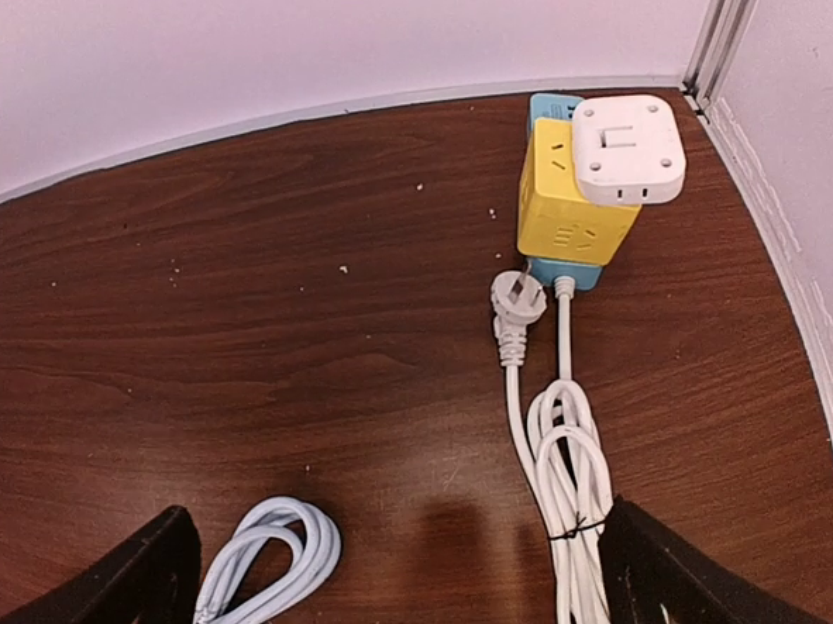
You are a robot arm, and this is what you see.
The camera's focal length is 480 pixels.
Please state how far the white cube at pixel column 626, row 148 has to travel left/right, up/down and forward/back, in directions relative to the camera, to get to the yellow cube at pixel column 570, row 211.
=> Left 27 mm; down 32 mm; forward 17 mm.
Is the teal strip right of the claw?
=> Yep.
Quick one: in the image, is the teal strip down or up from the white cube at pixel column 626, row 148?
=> Down.
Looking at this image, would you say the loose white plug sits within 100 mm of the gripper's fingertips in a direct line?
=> Nope.
